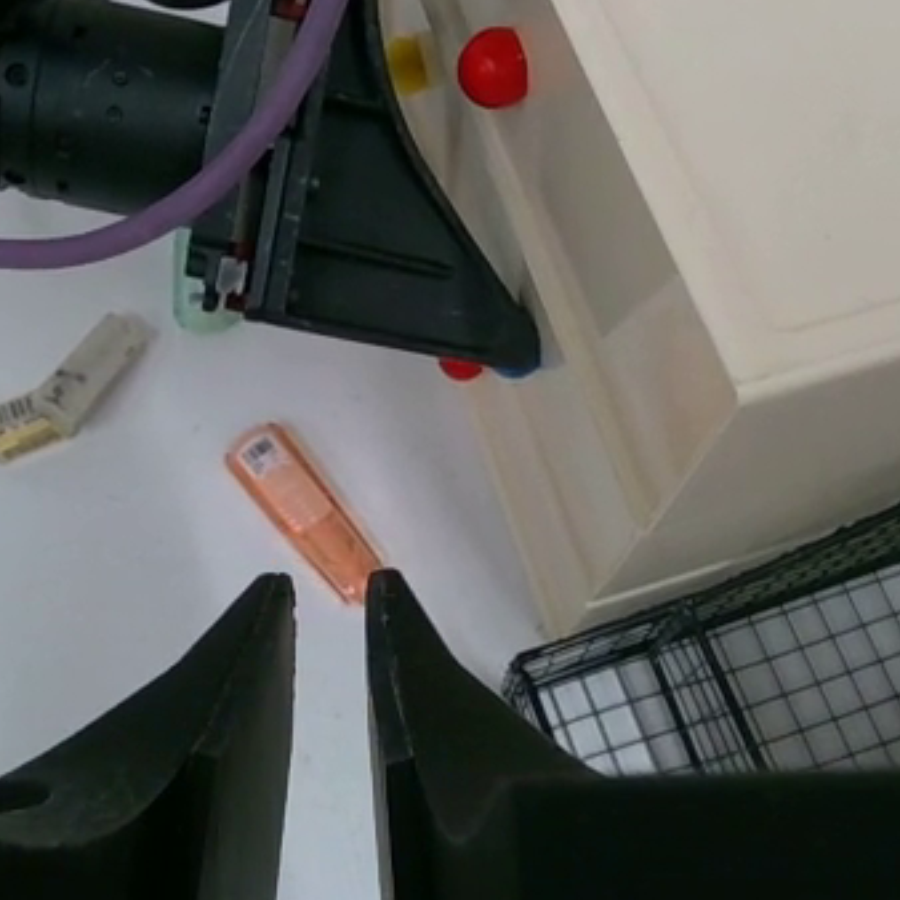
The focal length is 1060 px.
- Is the gripper currently to the right of the red knob at x=496, y=59, so that it must move left?
- no
- What distance along the pointing axis separates the jaws from the red knob at x=496, y=59? Answer in a sentence.
- Looking down the gripper's axis, the fingertips are behind the red knob at x=496, y=59 by 151 mm.
